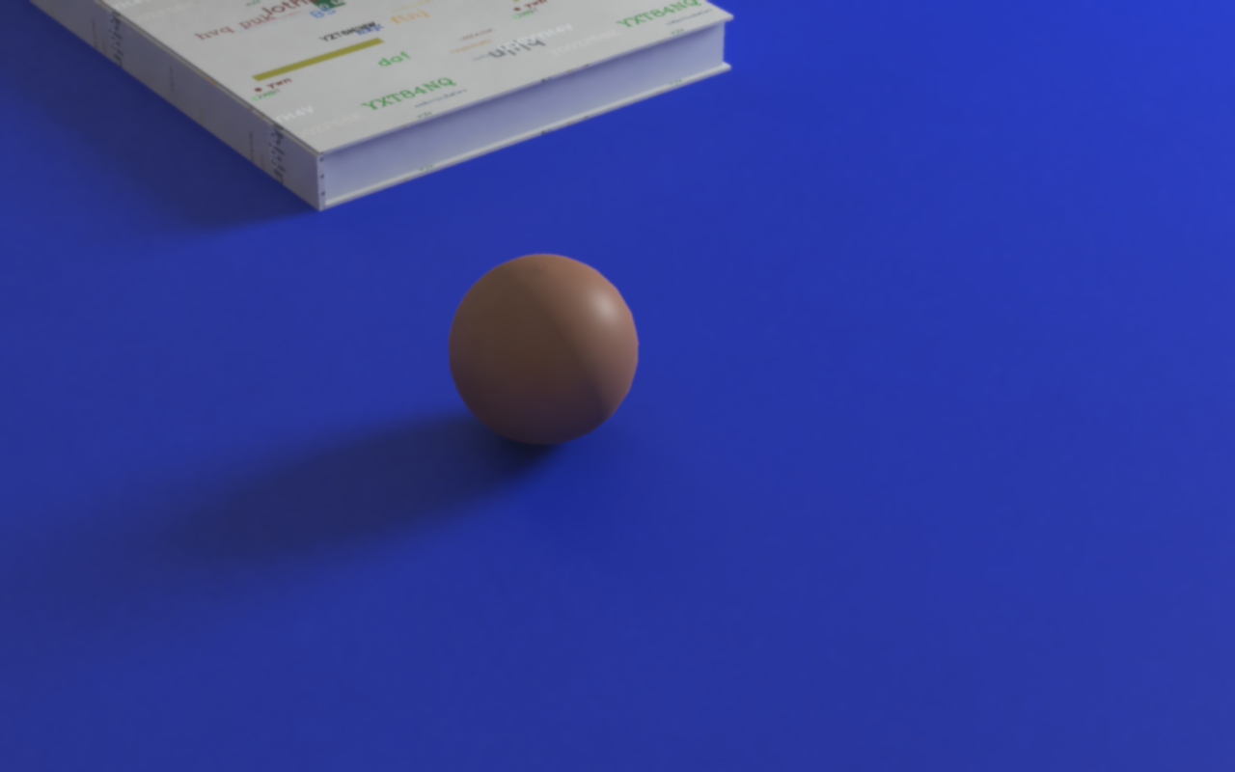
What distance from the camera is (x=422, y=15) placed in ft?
2.46

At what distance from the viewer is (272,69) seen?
0.72m

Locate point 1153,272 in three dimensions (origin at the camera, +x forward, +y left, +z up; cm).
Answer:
(67.1, -13.6, 2.9)

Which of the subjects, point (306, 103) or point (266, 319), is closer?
point (266, 319)

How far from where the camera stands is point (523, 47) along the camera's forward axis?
73.5 cm

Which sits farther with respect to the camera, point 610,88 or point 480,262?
point 610,88

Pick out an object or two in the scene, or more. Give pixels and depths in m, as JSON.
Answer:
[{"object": "ball", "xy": [542, 349], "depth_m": 0.574}]

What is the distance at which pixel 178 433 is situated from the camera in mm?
603

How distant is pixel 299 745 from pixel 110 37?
12.18 inches

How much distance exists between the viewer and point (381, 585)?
0.56m

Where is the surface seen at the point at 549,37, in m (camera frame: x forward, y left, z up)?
(0.741, 0.019, 0.098)

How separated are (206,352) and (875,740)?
203 mm

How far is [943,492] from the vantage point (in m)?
0.59

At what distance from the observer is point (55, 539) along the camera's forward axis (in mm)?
568

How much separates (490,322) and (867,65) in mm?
229

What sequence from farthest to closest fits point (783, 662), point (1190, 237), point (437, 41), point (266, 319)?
point (437, 41), point (1190, 237), point (266, 319), point (783, 662)

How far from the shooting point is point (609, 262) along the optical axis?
0.67m

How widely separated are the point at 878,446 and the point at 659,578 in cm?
7.2
